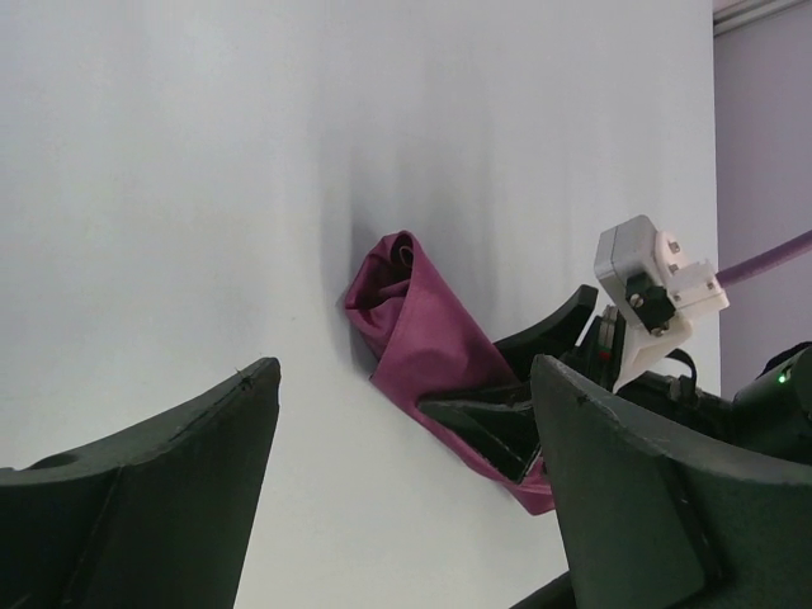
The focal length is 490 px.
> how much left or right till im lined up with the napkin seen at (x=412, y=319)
0.005 m to the right
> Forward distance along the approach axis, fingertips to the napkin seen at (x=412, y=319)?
0.091 m
